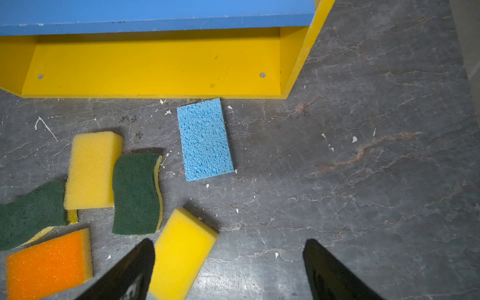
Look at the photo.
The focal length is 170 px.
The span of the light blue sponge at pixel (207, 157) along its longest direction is 119 millimetres.
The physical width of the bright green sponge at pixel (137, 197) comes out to 70 millimetres.
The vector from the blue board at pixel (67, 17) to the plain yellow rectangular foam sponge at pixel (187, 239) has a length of 272 millimetres.
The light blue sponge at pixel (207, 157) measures 74 millimetres across.
